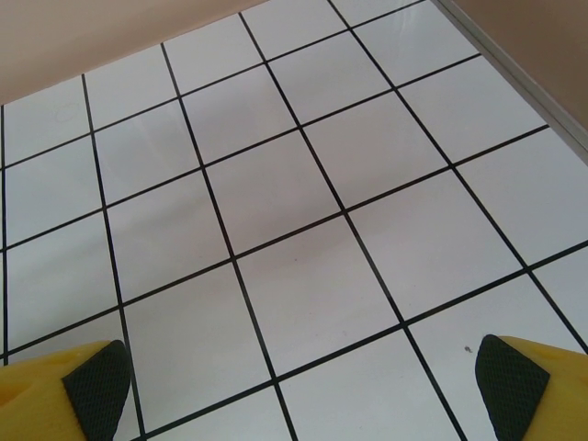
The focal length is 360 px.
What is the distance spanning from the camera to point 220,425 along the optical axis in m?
0.25

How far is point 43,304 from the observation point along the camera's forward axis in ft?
1.00

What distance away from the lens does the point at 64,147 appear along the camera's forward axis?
380mm

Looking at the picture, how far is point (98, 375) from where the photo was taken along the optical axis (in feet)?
0.27

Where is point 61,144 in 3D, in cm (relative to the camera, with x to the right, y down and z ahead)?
(-24.7, -8.5, 38.2)

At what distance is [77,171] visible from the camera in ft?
1.19

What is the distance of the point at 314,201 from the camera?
0.31m

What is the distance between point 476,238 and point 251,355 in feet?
0.63

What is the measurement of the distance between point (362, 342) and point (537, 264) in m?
0.14

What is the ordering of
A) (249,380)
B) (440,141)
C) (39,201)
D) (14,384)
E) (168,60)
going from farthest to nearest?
1. (168,60)
2. (39,201)
3. (440,141)
4. (249,380)
5. (14,384)

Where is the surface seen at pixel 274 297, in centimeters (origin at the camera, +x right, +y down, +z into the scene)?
(-1.5, 5.6, 28.2)

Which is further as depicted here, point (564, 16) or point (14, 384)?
point (564, 16)

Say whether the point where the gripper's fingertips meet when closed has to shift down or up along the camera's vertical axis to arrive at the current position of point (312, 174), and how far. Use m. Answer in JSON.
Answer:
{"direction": "up", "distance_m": 0.079}

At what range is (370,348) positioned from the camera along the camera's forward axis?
0.26 meters

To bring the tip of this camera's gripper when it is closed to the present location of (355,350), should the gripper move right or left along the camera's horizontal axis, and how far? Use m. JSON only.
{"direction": "right", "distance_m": 0.042}

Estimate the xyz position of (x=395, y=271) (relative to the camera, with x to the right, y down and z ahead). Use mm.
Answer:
(78, 36, 277)

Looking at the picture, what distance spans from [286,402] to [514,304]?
17.5 cm

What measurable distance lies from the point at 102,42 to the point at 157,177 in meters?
0.21

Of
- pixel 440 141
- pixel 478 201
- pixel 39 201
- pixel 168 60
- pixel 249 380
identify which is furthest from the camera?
pixel 168 60

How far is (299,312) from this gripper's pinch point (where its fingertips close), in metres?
0.18

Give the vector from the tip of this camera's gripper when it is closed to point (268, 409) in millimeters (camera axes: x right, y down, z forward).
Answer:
(-19, 93, 156)

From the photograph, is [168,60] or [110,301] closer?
[110,301]

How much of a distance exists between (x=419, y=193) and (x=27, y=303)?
1.138 ft

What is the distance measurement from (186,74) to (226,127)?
0.10 m

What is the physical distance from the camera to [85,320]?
29.5 centimetres

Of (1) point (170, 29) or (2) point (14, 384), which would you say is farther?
(1) point (170, 29)

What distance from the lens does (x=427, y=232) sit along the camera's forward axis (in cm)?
28.7
